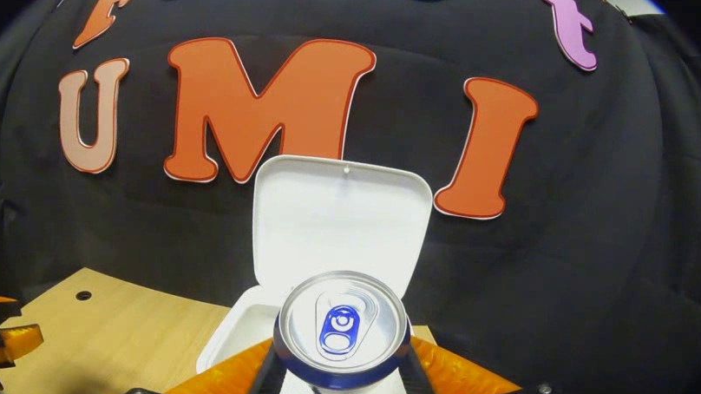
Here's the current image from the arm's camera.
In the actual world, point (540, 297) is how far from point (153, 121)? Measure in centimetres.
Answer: 90.0 centimetres.
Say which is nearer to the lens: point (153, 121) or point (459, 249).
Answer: Point (153, 121).
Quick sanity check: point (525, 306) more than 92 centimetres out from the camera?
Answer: Nope.
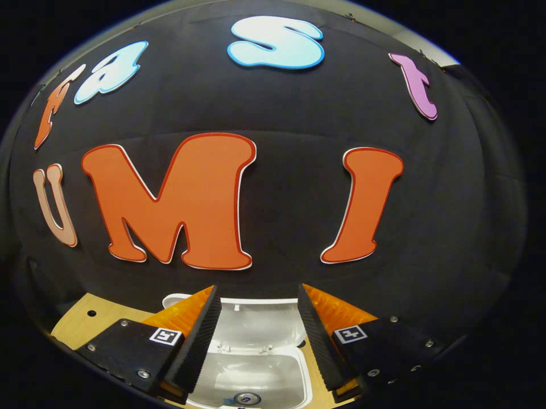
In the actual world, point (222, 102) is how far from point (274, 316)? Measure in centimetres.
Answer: 33.3 centimetres.
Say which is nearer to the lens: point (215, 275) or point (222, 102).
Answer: Point (222, 102).
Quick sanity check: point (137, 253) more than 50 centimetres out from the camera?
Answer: Nope.
